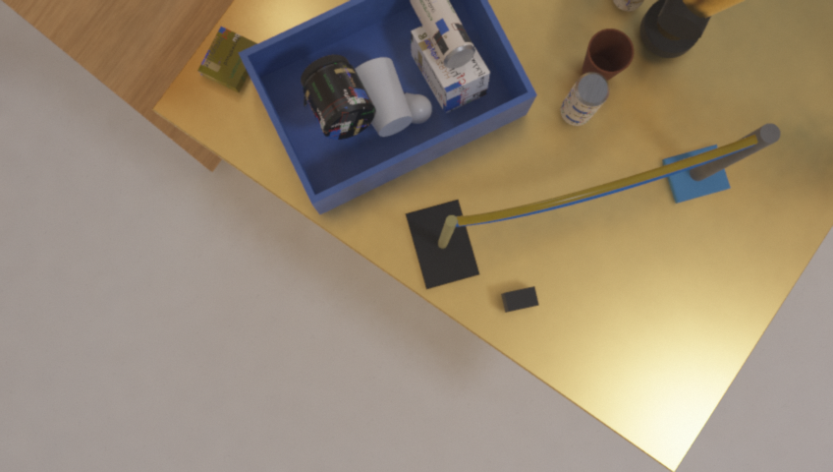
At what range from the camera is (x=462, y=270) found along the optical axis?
139.9 centimetres

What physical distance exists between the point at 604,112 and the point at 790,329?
1.093m

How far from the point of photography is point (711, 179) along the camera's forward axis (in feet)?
4.658

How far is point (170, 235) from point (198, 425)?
484 millimetres

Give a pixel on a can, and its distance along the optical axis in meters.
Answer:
(584,98), 1.310 meters

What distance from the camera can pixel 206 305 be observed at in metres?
2.204

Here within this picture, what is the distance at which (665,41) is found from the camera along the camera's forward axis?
1424 mm

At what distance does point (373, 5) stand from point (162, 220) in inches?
42.62

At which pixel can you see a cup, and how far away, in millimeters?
(385, 95), 1333 millimeters

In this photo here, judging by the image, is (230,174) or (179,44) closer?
(179,44)

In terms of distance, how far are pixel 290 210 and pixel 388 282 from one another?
313mm

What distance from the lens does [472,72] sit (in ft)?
4.401

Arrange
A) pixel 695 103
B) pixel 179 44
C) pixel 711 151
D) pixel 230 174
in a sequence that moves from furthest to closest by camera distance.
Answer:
pixel 230 174, pixel 179 44, pixel 695 103, pixel 711 151

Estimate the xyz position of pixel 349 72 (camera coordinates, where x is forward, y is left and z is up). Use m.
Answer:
(1.289, 0.100, 0.242)

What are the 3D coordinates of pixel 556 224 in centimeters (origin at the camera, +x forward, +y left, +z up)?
(142.4, -22.9, 1.9)

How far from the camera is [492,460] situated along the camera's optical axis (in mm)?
2169

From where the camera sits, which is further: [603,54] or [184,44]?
[184,44]

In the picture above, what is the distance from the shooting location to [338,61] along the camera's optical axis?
1.297 meters

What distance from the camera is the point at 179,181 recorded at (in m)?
2.239
